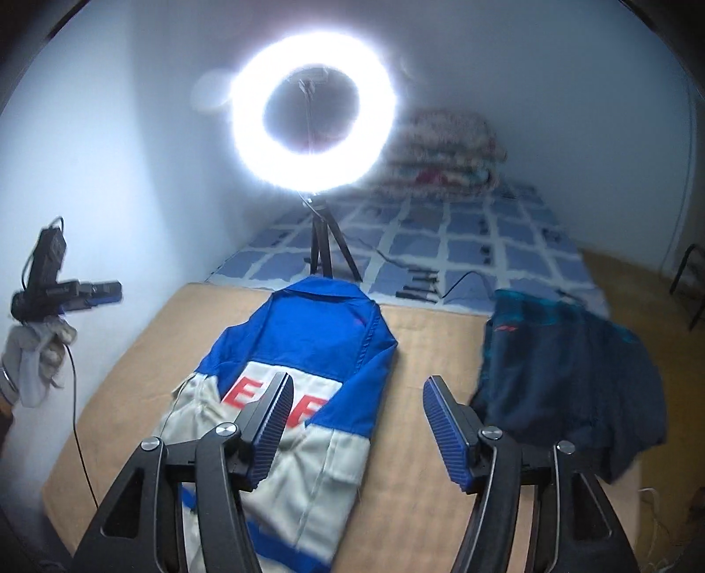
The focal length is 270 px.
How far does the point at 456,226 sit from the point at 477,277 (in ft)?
0.77

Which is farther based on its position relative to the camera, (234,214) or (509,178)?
(509,178)

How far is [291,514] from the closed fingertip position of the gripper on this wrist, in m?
0.21

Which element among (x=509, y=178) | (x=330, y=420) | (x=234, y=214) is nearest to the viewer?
(x=330, y=420)

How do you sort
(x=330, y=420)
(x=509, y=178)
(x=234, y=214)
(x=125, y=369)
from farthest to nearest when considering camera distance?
(x=509, y=178) > (x=234, y=214) > (x=125, y=369) > (x=330, y=420)

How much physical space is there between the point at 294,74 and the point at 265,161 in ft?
0.51

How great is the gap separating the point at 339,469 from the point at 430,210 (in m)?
0.77

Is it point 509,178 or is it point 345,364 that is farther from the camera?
point 509,178

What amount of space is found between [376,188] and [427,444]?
2.783ft

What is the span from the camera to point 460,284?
51.8 centimetres

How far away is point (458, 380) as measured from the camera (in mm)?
339

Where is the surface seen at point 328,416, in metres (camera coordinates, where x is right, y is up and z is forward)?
(-0.026, -0.132, 0.295)

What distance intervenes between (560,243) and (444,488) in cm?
72.8

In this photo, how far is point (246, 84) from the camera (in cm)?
28.6

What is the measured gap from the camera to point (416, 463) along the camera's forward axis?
0.871 ft

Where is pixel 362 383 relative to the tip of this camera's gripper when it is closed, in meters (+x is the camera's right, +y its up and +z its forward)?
(0.012, -0.064, 0.196)

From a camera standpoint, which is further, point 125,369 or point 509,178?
point 509,178

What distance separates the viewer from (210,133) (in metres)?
0.59

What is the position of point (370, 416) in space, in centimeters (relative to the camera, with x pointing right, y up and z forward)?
(2.2, -13.1, 29.4)

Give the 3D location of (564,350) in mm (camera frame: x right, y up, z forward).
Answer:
(258, -58, 252)

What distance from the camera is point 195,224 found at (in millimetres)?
646

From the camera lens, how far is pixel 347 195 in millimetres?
958

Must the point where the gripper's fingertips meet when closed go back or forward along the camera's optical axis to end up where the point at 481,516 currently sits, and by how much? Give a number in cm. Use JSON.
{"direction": "back", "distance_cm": 8.6}

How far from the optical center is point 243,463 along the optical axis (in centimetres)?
6.6

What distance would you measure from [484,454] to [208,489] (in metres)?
0.08

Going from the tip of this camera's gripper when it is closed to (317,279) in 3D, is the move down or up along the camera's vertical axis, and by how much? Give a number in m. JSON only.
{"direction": "up", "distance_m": 0.079}

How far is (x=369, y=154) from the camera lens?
1.297 ft
